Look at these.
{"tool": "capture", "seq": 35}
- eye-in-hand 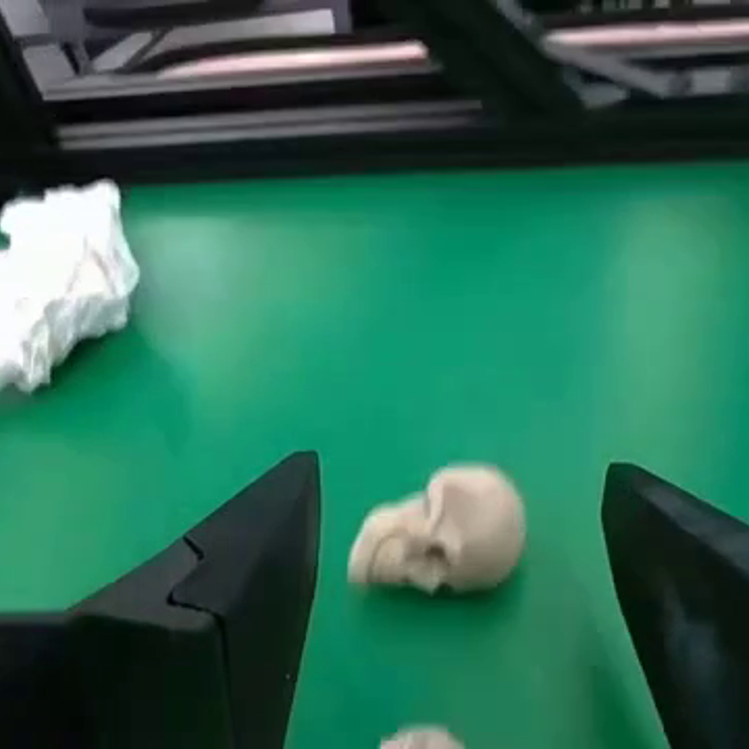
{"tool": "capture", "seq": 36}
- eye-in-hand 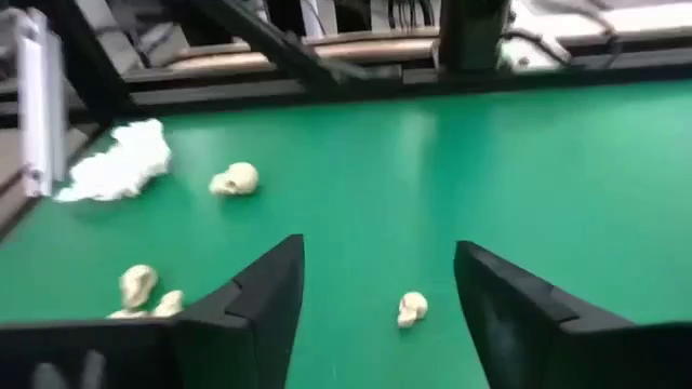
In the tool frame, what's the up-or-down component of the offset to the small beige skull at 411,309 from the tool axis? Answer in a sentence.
Offset is 6.4 centimeters down.
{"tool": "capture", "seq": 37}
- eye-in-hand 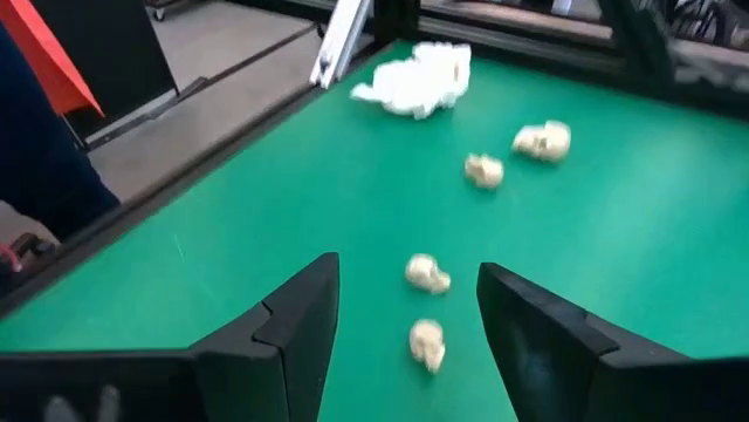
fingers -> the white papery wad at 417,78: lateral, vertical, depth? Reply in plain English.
1.7 centimeters to the right, 5.0 centimeters up and 18.5 centimeters forward, relative to the hand.
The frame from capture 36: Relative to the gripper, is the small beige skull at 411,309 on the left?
No.
